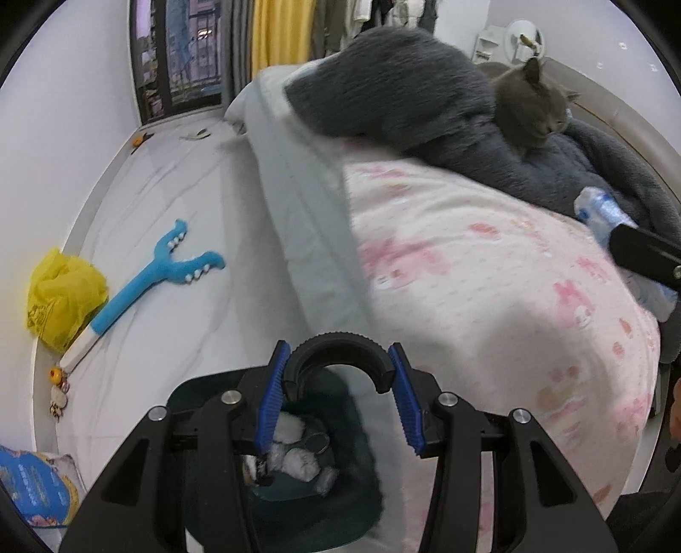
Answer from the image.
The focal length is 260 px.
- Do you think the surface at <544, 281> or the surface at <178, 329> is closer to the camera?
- The surface at <544, 281>.
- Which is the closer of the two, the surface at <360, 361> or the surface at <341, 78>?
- The surface at <360, 361>.
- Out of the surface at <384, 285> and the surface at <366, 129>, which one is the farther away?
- The surface at <366, 129>.
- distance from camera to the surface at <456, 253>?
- 181 mm.
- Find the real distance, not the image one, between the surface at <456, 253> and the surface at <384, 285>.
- 60 mm.
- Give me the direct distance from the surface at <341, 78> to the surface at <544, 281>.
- 263 mm.
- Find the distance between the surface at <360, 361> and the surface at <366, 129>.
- 252 mm.
